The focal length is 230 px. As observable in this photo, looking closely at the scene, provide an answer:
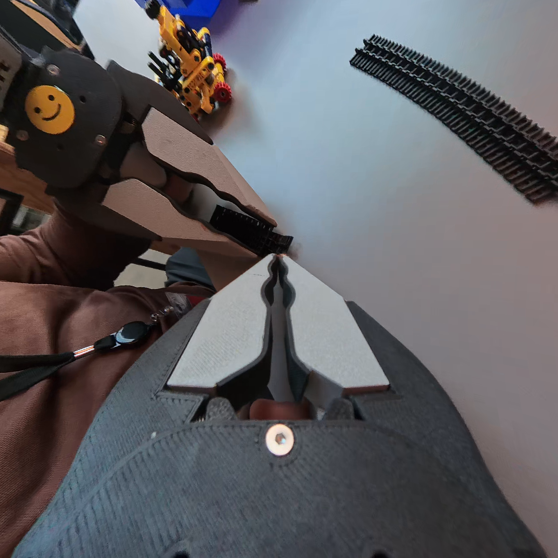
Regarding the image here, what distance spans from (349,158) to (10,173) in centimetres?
107.7

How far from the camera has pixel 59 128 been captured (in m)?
0.135

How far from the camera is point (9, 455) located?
0.547 ft

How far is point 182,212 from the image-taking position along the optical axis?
15.1 cm

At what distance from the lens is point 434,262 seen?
116 millimetres

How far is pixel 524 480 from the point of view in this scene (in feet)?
0.281

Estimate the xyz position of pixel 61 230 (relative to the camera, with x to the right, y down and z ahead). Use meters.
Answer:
(-0.283, -0.063, 0.305)

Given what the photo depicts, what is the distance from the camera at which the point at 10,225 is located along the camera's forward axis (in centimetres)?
61.9

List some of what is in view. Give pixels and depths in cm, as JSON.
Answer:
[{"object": "blue bin", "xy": [193, 9], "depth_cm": 30.5}]

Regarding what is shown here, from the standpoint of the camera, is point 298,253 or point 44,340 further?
point 44,340

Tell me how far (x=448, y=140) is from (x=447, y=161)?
0.012 m

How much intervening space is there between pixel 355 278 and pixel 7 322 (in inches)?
13.02

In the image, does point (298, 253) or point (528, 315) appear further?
point (298, 253)

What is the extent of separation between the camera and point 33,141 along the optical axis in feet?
0.443

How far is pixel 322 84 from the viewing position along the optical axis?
0.588 ft

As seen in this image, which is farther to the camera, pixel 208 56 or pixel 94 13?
pixel 94 13

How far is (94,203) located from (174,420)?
15.0 cm

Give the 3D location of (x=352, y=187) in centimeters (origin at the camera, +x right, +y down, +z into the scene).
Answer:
(4.7, -5.8, 14.8)
